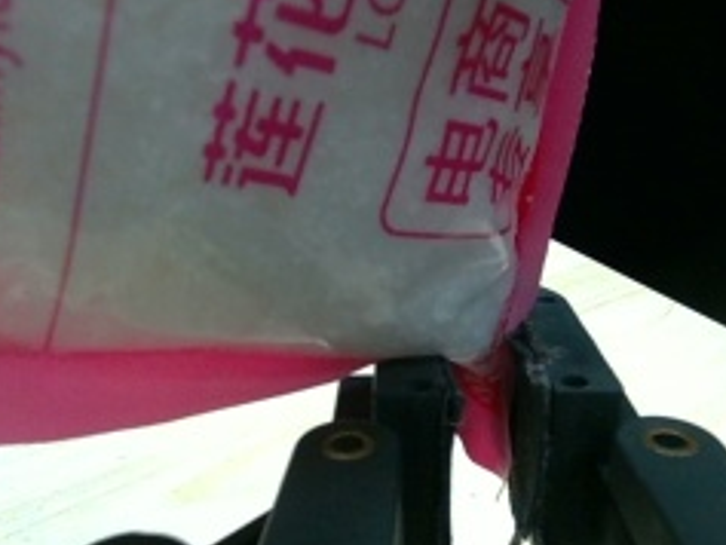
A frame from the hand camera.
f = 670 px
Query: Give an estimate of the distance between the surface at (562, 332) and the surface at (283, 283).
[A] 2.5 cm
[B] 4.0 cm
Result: B
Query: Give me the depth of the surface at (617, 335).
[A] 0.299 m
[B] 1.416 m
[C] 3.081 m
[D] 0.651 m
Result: A
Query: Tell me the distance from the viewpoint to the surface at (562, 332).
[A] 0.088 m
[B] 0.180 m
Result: A
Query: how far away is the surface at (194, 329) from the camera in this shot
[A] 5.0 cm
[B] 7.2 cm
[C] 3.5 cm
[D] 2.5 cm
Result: B
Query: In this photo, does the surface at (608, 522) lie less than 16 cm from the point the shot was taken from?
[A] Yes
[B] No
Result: A
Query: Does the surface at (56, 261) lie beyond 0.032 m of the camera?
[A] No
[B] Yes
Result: B
